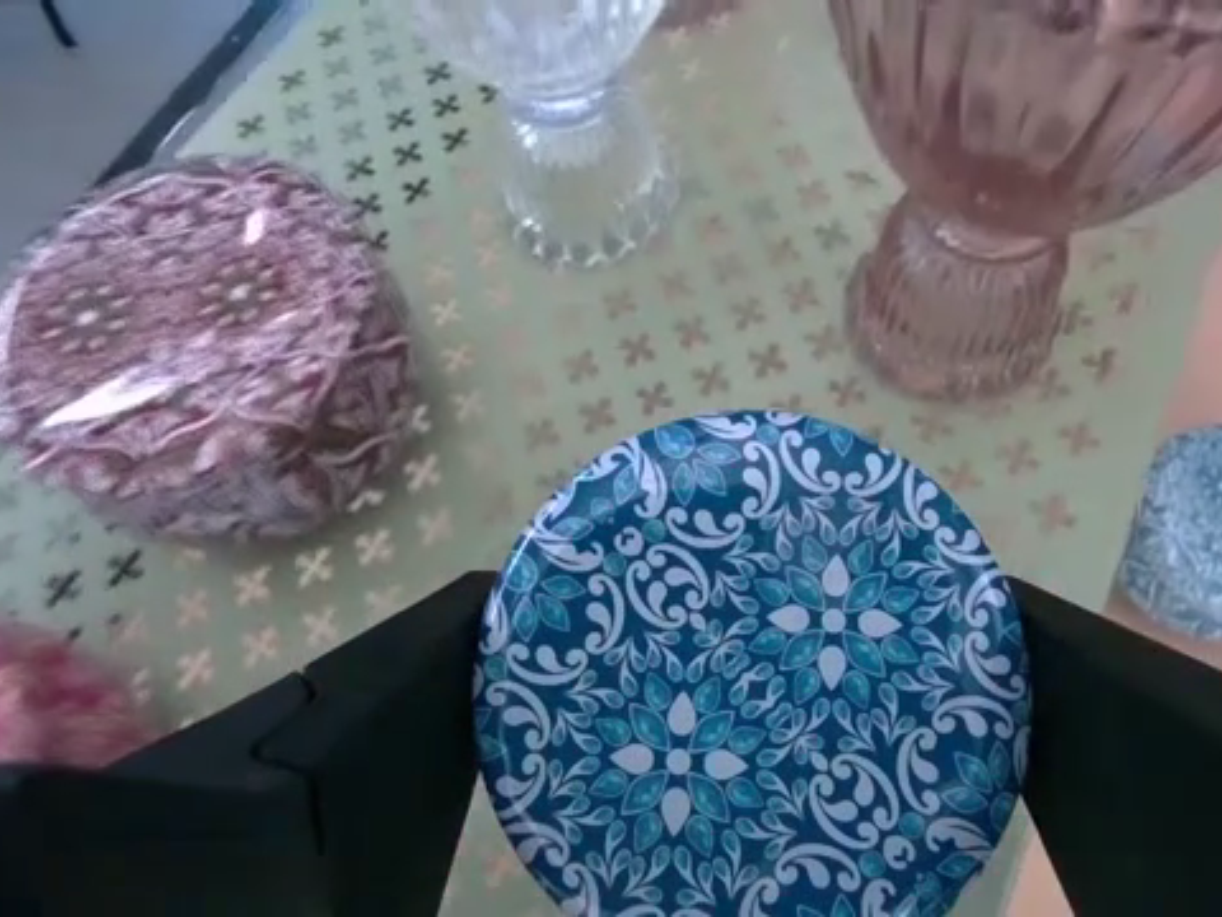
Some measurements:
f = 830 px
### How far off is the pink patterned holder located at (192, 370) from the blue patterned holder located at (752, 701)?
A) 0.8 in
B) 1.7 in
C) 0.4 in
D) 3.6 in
D

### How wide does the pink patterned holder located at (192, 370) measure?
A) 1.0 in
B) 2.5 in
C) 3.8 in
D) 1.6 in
B

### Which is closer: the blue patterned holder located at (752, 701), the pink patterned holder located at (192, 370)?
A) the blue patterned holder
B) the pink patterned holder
A

